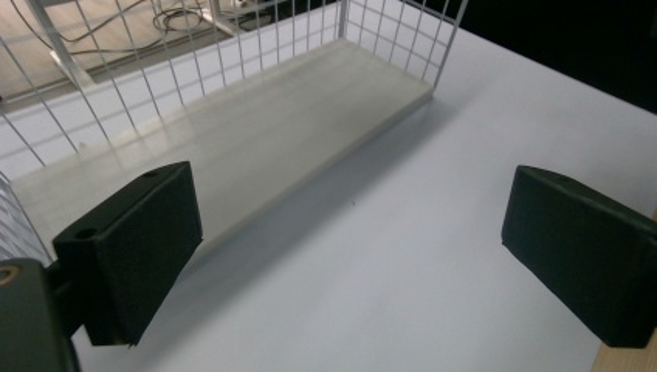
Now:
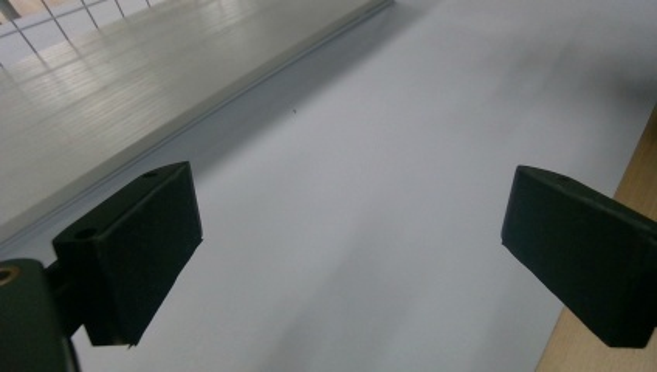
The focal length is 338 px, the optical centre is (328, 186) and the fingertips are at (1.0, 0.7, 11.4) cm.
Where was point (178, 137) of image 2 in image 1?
[259, 223]
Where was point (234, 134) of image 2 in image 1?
[305, 221]
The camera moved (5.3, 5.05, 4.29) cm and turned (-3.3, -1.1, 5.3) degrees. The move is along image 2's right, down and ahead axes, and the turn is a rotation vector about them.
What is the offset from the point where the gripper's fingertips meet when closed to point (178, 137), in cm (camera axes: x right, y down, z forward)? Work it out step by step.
Match in image 1: (259, 223)
Lens distortion: small
Without the rotation = (259, 223) rotated by (3.3, 1.1, -5.3) degrees = (269, 209)
Disparity in x = 269 - 178 = 91 px
Pixels from centre = 269 - 328 = -59 px
Depth = (focal length * move right - pixels from centre * move ahead) / disparity = (338 * 5.3 - (-59) * 4.29) / 91 = (1791.4 - (-253.11)) / 91 = 2044.51 / 91 = 22.5 cm
Right of the camera = (x - centre x) * depth / focal length = (178 - 328) * 22.5 / 338 = -10.0 cm
Down from the camera = (y - centre y) * depth / focal length = (137 - 186) * 22.5 / 338 = -3.3 cm
Offset = (right, down, depth) - fingertips = (-10.0, -3.3, 22.5) - (1.0, 0.7, 11.4) = (-11.0, -4.0, 11.1) cm
Would closing now pinch that exact spot? no
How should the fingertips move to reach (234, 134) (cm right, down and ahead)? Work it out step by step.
Match in image 1: (305, 221)
Lens distortion: small
Without the rotation = (305, 221) rotated by (3.3, 1.1, -5.3) degrees = (314, 203)
Disparity in x = 314 - 234 = 80 px
Pixels from centre = 314 - 328 = -14 px
Depth = (focal length * move right - pixels from centre * move ahead) / disparity = (338 * 5.3 - (-14) * 4.29) / 80 = (1791.4 - (-60.06)) / 80 = 1851.46 / 80 = 23.1 cm
Right of the camera = (x - centre x) * depth / focal length = (234 - 328) * 23.1 / 338 = -6.4 cm
Down from the camera = (y - centre y) * depth / focal length = (134 - 186) * 23.1 / 338 = -3.6 cm
Offset = (right, down, depth) - fingertips = (-6.4, -3.6, 23.1) - (1.0, 0.7, 11.4) = (-7.4, -4.3, 11.7) cm
Would closing now pinch that exact spot? no
